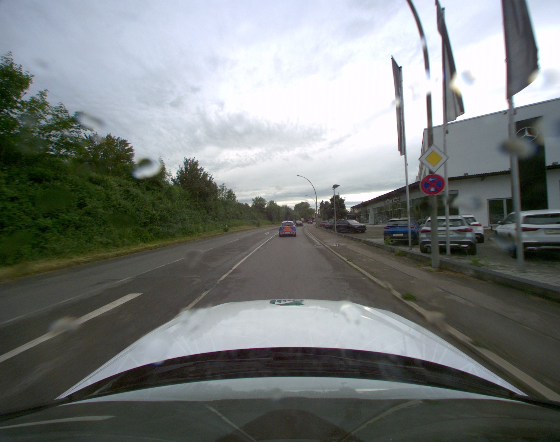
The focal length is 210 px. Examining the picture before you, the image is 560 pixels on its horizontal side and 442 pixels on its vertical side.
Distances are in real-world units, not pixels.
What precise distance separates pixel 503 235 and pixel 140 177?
25496 mm

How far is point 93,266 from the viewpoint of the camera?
8.06m

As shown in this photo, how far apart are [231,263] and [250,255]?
69.8 inches

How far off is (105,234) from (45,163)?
639 cm

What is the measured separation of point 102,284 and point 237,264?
3.63 metres

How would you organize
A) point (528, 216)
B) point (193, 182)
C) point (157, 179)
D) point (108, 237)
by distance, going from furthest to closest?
point (193, 182) → point (157, 179) → point (108, 237) → point (528, 216)

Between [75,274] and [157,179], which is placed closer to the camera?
[75,274]

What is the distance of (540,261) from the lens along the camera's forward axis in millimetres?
6318

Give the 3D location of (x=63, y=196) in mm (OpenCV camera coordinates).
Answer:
(-11635, -1188, 11068)

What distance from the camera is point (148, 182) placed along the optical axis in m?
19.8

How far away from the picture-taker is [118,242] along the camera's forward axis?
12358 mm

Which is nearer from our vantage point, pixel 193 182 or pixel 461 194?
pixel 461 194

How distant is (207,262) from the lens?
7.81m

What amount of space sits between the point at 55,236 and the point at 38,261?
1.54 metres

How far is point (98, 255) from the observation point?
9740mm

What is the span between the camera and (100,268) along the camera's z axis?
7.56m

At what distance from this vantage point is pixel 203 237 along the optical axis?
811 inches

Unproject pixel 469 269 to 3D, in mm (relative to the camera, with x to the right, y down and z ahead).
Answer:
(4437, 1186, 5017)

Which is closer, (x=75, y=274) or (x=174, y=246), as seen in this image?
(x=75, y=274)

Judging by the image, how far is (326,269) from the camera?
6.51 meters

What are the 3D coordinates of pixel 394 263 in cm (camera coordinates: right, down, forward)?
(352, 137, 666)

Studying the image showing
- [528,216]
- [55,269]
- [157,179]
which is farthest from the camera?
[157,179]

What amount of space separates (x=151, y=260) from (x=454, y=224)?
1233cm
